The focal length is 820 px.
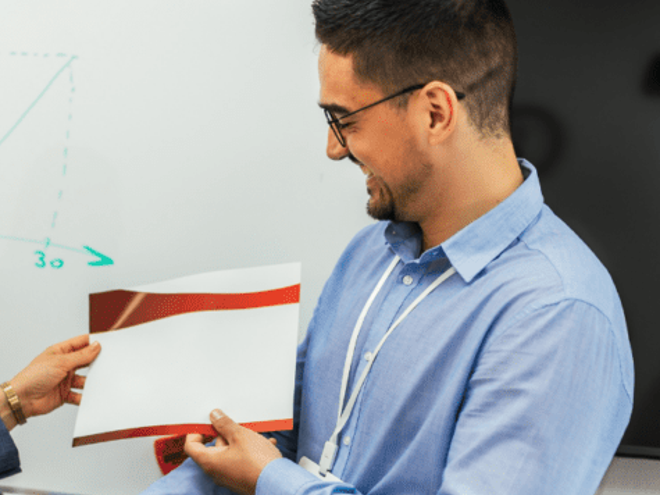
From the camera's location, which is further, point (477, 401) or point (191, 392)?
point (191, 392)

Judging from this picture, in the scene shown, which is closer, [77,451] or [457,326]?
[457,326]

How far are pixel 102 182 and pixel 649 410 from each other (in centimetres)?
96

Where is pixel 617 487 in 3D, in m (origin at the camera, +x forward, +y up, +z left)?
(1.39, -0.39, -0.47)

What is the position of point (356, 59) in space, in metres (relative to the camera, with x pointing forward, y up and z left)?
(1.06, 0.24, -0.03)

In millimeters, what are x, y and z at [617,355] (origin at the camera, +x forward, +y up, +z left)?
(945, -120, -314)

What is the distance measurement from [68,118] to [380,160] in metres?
0.62

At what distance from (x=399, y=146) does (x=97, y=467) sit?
2.58 ft

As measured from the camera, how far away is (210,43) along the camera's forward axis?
1381 millimetres

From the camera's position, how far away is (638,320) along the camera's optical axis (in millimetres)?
1323

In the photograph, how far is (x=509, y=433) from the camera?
89 cm

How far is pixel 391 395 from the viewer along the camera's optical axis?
102 cm

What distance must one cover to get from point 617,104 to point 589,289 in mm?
470

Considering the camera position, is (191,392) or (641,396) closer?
(191,392)

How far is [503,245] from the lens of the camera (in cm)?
103

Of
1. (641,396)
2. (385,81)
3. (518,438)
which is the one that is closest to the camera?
(518,438)

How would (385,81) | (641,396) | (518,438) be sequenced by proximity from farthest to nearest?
(641,396), (385,81), (518,438)

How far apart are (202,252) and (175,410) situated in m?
0.37

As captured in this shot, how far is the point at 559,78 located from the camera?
1.32m

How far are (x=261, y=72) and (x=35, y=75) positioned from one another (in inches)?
15.7

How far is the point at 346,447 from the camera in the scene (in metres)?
1.05

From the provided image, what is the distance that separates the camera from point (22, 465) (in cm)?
140

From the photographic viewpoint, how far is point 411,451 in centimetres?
98
